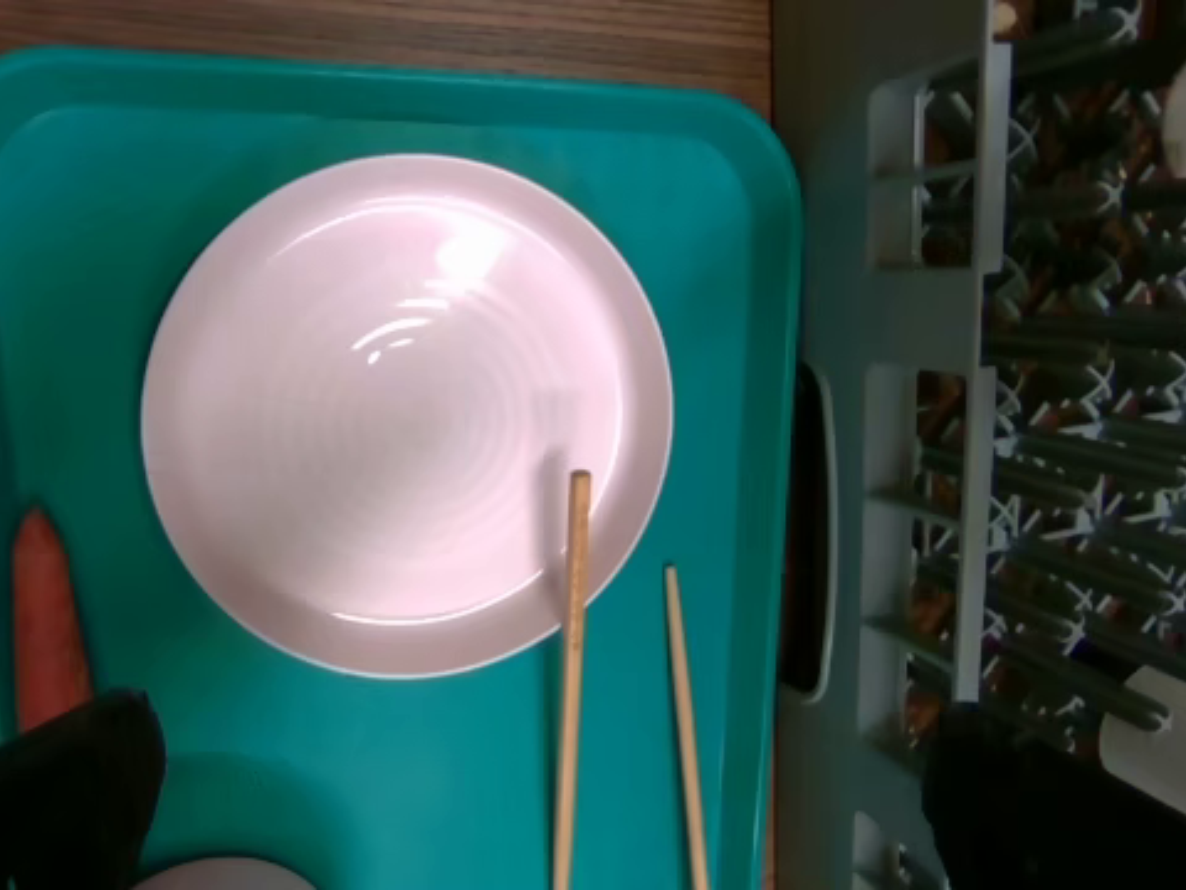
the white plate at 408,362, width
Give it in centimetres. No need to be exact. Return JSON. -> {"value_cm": 19}
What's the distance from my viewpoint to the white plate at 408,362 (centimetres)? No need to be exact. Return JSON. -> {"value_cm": 30}
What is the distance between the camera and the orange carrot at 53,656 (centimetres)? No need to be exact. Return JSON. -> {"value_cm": 26}
